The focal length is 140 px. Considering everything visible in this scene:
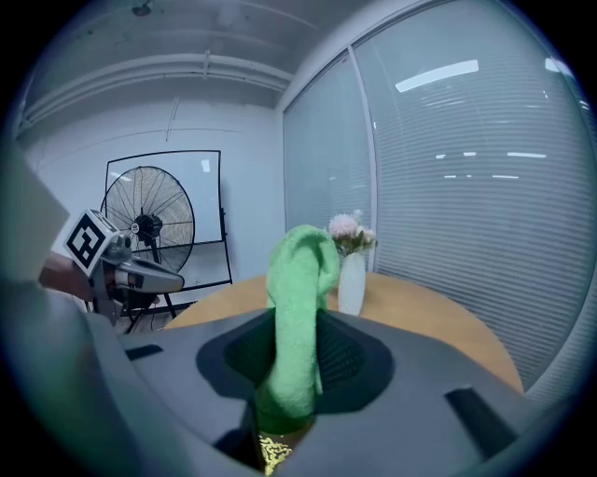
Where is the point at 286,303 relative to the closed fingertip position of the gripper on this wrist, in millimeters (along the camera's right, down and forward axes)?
(-2, -9, -13)

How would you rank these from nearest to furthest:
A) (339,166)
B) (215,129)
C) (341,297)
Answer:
(341,297), (339,166), (215,129)

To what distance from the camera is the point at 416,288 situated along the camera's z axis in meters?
0.484

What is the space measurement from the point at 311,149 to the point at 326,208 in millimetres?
566

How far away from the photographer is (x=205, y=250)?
1.344 m

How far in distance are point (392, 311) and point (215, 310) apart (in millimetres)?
585

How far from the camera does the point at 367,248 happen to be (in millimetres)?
326

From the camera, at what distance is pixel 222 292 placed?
527mm

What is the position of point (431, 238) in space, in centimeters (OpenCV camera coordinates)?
(56.3, -0.4, 47.3)

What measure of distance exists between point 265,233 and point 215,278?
771 millimetres

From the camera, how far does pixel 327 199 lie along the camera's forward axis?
0.999m

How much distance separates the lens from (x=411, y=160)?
1.609ft

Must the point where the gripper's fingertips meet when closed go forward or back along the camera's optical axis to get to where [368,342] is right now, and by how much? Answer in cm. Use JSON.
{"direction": "back", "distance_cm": 5.1}

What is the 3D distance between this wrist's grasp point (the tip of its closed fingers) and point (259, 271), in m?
1.671

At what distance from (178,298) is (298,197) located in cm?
182.5

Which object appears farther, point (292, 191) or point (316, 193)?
point (292, 191)

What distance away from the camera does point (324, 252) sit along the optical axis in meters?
0.112

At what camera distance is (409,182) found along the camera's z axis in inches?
20.48

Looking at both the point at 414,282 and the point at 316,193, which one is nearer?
the point at 414,282

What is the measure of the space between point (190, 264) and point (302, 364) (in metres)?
1.687

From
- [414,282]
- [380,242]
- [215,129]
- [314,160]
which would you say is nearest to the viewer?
[414,282]

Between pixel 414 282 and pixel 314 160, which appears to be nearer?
pixel 414 282

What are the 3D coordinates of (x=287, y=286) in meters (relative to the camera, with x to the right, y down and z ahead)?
(-0.009, 0.034, 0.098)

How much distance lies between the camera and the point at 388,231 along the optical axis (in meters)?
0.651

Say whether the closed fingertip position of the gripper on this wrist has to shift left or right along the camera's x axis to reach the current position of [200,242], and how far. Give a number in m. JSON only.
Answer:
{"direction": "left", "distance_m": 0.941}

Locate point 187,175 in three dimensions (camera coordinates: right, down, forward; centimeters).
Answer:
(-105.7, -60.4, 104.3)

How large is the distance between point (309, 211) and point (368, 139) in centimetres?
71.9
